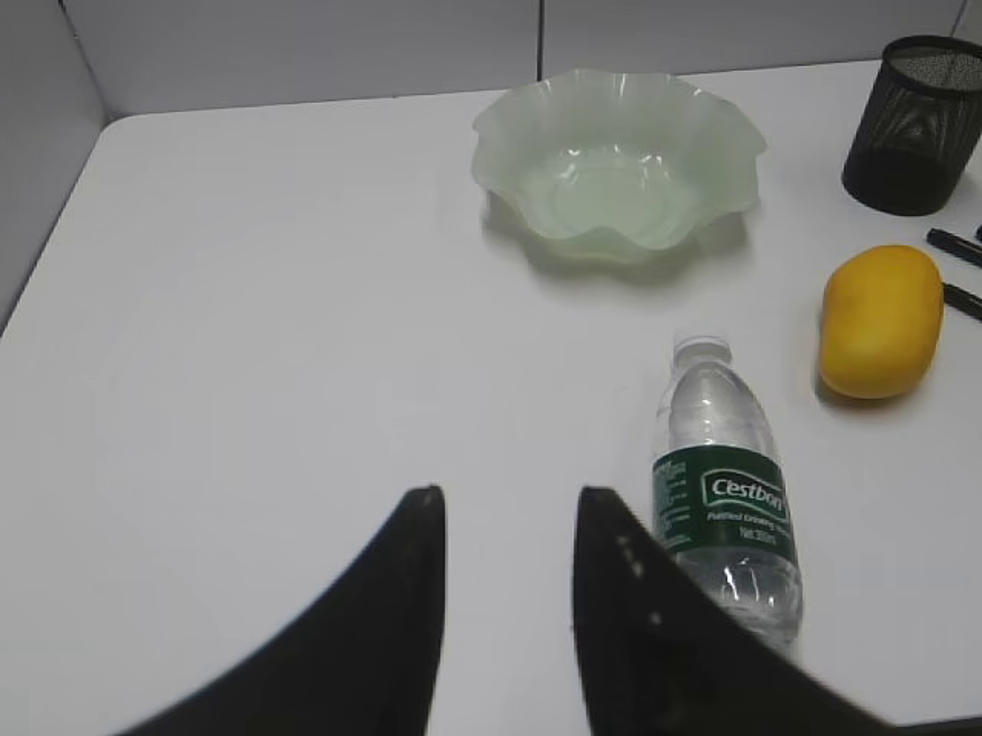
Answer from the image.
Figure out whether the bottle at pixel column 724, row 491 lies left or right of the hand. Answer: right
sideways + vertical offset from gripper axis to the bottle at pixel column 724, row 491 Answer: right 10.3cm, down 11.4cm
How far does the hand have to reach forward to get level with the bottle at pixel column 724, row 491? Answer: 19.6cm
